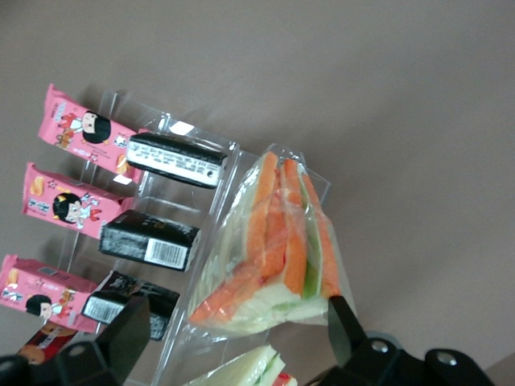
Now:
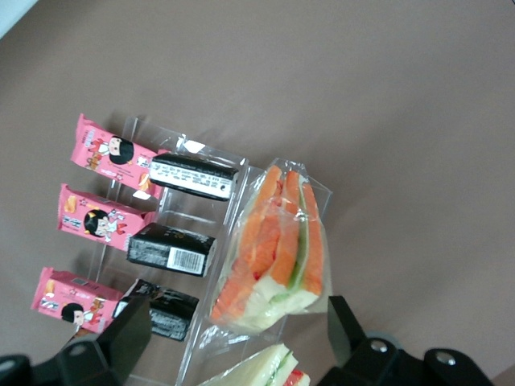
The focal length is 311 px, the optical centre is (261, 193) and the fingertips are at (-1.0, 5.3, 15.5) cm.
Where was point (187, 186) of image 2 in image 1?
[169, 170]
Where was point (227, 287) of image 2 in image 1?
[220, 291]
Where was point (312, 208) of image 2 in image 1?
[315, 202]
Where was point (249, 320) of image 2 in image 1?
[236, 324]
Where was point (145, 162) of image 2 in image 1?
[123, 142]
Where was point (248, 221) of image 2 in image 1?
[251, 216]
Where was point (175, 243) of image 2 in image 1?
[154, 233]
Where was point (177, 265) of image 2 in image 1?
[156, 258]
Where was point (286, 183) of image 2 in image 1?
[285, 173]
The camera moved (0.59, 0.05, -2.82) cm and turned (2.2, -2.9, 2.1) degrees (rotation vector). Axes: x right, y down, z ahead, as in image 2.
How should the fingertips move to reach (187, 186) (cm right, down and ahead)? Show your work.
Same point in image 1: (169, 170)
Lens distortion: small
Without the rotation = (169, 170) rotated by (-2.2, 2.9, -2.1) degrees = (185, 185)
Disparity in x = 185 - 187 = -2 px, too small to triangulate
Depth ≈ 27.5 cm
Right of the camera = (x - centre x) × depth / focal length = (187 - 261) × 27.5 / 311 = -6.5 cm
Down from the camera = (y - centre y) × depth / focal length = (186 - 193) × 27.5 / 311 = -0.6 cm
From the fingertips = (right, down, depth) - fingertips = (-6.5, -0.6, 27.5) - (-1.0, 5.3, 15.5) = (-5.5, -5.9, 12.0) cm
Between the fingers? no
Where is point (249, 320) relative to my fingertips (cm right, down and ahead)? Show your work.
Same point in image 1: (236, 324)
Lens distortion: small
Without the rotation = (236, 324) rotated by (-2.2, 2.9, -2.1) degrees = (257, 339)
Disparity in y = 339 - 320 = 19 px
Pixels from centre = 339 - 193 = 146 px
Depth = (focal length × move down - pixels from centre × move ahead) / disparity = (311 × 0.05 - 146 × (-2.82)) / 19 = (15.55 - (-411.72)) / 19 = 427.27 / 19 = 22.5 cm
Right of the camera = (x - centre x) × depth / focal length = (249 - 261) × 22.5 / 311 = -0.9 cm
Down from the camera = (y - centre y) × depth / focal length = (320 - 193) × 22.5 / 311 = 9.2 cm
From the fingertips = (right, down, depth) - fingertips = (-0.9, 9.2, 22.5) - (-1.0, 5.3, 15.5) = (0.1, 3.9, 7.0) cm
Between the fingers? no
